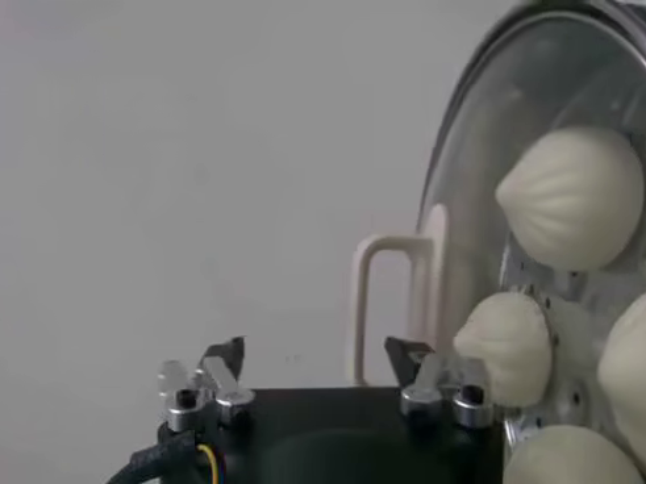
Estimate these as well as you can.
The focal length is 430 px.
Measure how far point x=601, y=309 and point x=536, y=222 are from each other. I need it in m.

Around 0.06 meters, point to point.

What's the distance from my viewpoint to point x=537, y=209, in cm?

Depth: 23 centimeters.

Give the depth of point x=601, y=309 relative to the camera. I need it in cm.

About 25 centimeters.

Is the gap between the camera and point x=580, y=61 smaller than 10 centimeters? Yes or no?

No.

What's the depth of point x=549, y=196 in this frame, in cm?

Roughly 22 centimeters.

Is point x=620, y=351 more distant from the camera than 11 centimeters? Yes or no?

Yes.

